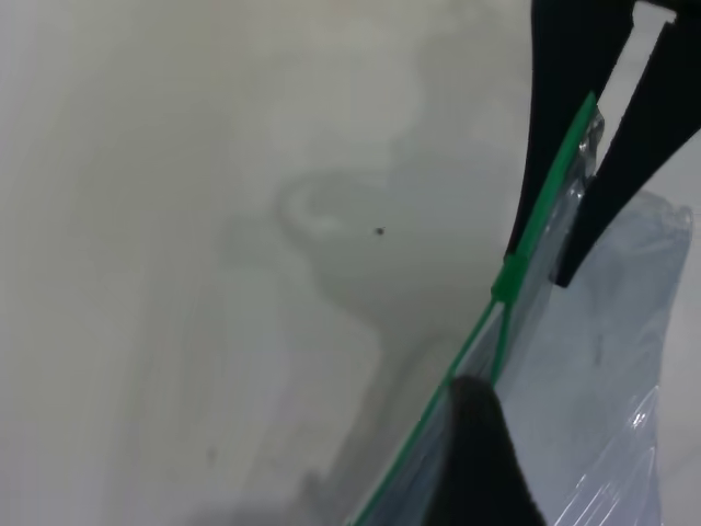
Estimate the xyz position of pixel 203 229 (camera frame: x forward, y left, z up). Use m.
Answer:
(0.356, 0.082, 0.022)

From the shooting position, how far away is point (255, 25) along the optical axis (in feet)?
1.333

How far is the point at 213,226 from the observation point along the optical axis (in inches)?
14.07

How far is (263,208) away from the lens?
0.365m

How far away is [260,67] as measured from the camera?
396 mm

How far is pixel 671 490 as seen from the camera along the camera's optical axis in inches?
13.38

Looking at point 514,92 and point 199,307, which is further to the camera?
point 514,92

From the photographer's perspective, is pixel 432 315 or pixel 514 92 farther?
pixel 514 92

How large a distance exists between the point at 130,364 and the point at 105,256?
5.9cm

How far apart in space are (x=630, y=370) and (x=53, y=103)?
0.345 meters

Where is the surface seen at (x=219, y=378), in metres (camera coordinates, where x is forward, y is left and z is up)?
(0.329, 0.068, -0.053)

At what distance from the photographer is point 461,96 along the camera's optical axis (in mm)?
406

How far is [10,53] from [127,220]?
0.127 meters

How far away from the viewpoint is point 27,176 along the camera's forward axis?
0.357m

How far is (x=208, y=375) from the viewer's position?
329 millimetres

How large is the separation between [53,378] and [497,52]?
1.031ft
